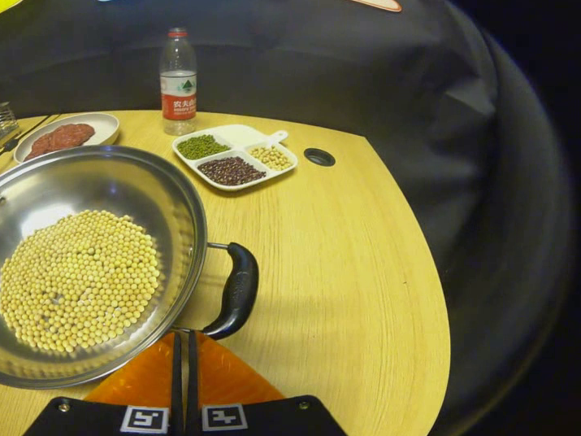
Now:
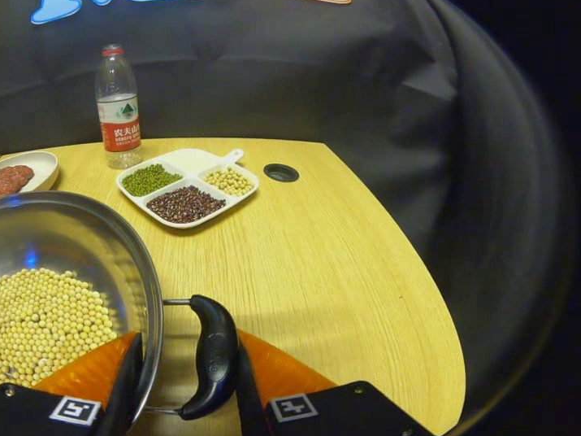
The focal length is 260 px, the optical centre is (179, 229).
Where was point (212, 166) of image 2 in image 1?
[258, 142]
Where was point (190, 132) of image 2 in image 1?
[242, 111]
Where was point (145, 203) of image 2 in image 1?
[196, 166]
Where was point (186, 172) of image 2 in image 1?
[234, 144]
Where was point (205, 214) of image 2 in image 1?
[247, 181]
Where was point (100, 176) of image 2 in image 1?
[156, 139]
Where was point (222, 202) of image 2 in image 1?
[263, 173]
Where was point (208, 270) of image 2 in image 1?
[243, 227]
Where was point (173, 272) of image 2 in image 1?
[214, 224]
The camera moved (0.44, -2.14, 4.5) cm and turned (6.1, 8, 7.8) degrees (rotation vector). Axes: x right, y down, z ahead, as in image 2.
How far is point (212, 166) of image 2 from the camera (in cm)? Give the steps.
In image 1: (258, 142)
Lens distortion: too large to triangulate
Depth by eye ≈ 35.3 cm
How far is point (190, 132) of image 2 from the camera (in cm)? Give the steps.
In image 1: (242, 111)
Lens distortion: too large to triangulate
Depth by eye ≈ 48.6 cm
